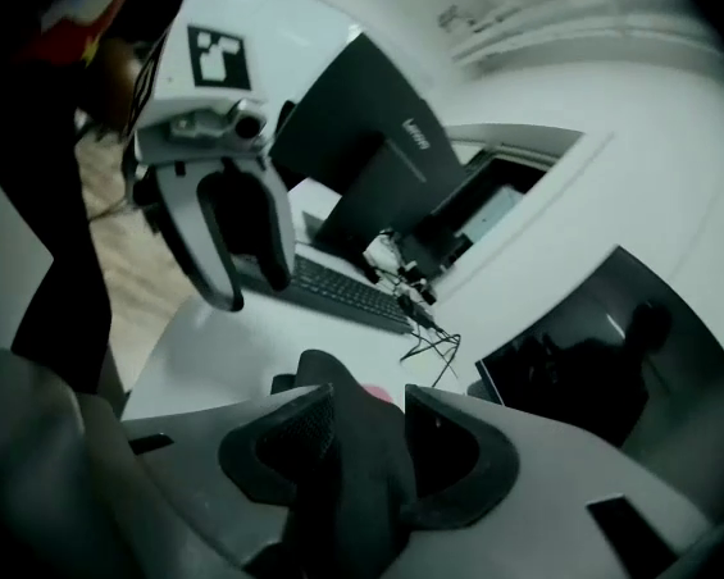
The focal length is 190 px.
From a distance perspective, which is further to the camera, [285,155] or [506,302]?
[506,302]

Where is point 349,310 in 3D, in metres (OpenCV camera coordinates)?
(-0.024, 0.040, 0.359)

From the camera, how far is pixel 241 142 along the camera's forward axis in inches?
4.36

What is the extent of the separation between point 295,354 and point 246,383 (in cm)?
7.7

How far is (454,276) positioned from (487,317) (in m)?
0.22

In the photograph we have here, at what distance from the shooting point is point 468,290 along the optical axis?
2.195 feet

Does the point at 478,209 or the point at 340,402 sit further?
the point at 478,209

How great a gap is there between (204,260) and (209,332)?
146 millimetres

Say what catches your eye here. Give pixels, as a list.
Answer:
- mat [345,479]

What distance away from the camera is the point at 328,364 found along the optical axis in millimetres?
259

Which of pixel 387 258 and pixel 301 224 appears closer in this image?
pixel 301 224

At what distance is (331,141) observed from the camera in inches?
14.62

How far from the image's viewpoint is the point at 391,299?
510 millimetres

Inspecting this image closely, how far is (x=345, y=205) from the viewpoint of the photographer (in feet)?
1.47

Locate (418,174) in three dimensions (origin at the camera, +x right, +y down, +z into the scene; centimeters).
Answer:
(14.5, -29.8, 45.1)

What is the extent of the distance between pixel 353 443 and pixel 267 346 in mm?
162

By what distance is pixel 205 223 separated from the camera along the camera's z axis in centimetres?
9.5

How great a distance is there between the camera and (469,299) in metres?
0.65
